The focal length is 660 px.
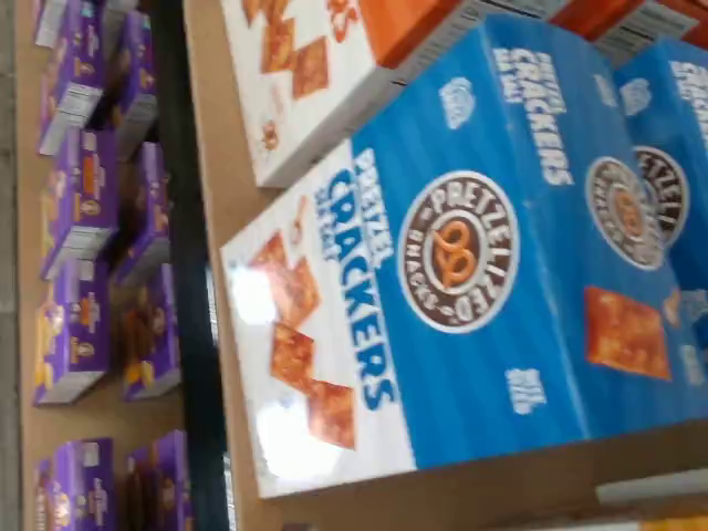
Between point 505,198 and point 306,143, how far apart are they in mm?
181

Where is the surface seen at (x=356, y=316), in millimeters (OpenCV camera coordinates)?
(-3, 16, 277)

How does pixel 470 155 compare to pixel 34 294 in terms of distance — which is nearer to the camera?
pixel 470 155

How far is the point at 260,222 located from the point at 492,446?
0.183 m

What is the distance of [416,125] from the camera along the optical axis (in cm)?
25.2

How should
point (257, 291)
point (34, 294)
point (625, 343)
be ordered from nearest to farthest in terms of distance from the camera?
point (625, 343)
point (257, 291)
point (34, 294)

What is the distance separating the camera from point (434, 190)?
0.243 metres

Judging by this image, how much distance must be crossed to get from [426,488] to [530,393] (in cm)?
22.7

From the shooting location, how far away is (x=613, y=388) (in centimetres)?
19.6

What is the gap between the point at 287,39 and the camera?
0.380 m

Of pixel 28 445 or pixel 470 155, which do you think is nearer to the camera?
pixel 470 155

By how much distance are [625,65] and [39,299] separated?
0.885m

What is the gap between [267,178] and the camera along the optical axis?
408 mm

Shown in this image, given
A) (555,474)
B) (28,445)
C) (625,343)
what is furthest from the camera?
(28,445)

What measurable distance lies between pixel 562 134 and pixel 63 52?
36.10 inches

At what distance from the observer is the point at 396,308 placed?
25.7cm

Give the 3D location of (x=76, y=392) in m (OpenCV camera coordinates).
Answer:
(-0.369, 0.147, 0.864)

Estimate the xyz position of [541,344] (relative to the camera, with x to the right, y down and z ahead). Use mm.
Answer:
(54, 20, 202)

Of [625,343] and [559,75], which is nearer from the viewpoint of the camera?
[625,343]

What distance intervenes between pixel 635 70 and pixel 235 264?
0.736 ft

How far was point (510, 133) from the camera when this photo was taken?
217 mm

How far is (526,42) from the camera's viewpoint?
230 millimetres

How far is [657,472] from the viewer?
54.2cm
